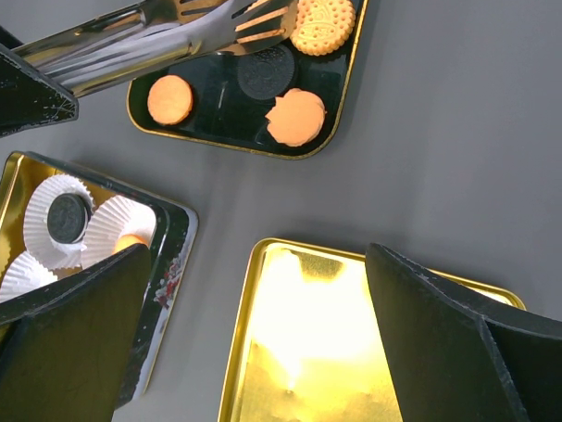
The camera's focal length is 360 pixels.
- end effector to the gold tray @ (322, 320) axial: 21 millimetres
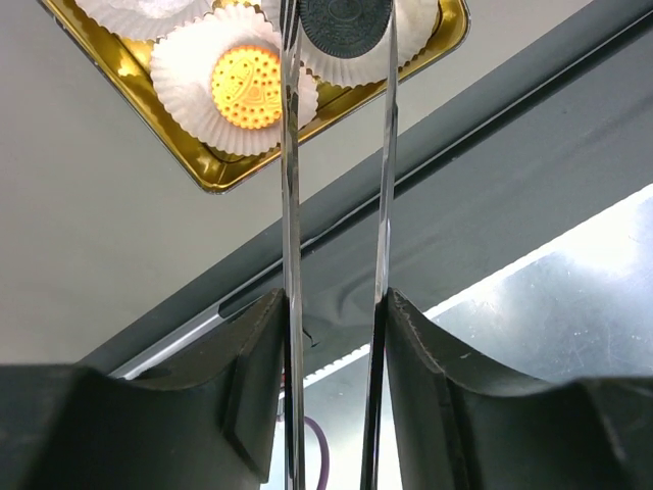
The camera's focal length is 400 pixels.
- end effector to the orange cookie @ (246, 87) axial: 144 millimetres
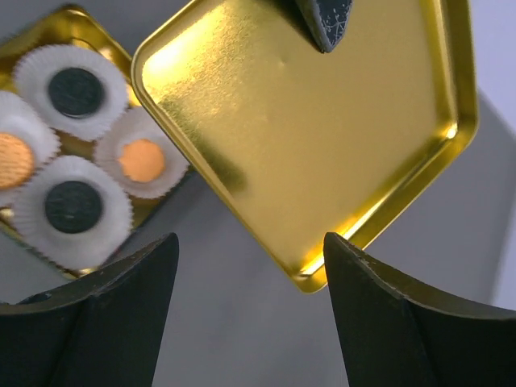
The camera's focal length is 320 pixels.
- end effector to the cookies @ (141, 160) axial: 138 millimetres
